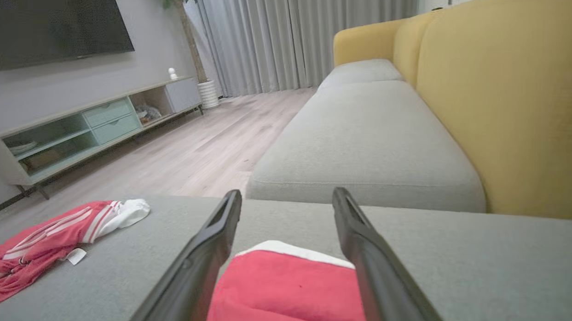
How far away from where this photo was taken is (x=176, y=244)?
350 mm

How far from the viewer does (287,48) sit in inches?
136.58

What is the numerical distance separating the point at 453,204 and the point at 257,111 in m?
2.51

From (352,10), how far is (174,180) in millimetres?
3041

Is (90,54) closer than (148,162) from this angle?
No

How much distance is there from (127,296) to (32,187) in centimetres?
243.9

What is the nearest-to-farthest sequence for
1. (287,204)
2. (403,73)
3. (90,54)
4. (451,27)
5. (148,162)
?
(287,204)
(451,27)
(403,73)
(148,162)
(90,54)

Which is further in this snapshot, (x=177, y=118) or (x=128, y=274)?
(x=177, y=118)

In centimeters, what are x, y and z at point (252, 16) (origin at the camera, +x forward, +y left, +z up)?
(340.1, 48.5, 207.1)

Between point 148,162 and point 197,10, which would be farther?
point 197,10

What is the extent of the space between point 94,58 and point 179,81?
2.616 ft

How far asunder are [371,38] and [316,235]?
2.57 m

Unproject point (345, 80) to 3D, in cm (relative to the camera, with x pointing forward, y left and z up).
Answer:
(152.5, -38.6, 51.9)

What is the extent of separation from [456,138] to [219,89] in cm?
394.3

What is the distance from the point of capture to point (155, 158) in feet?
6.29

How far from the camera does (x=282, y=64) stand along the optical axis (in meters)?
3.59

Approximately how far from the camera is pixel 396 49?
2.06 m

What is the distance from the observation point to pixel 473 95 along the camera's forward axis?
1.914 feet

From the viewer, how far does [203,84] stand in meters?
3.23

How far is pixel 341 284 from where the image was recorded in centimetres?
19.9

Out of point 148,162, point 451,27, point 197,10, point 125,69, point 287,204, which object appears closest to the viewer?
point 287,204

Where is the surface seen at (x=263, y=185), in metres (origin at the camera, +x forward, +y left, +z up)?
(0.586, 0.057, -0.066)

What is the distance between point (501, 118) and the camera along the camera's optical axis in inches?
17.83
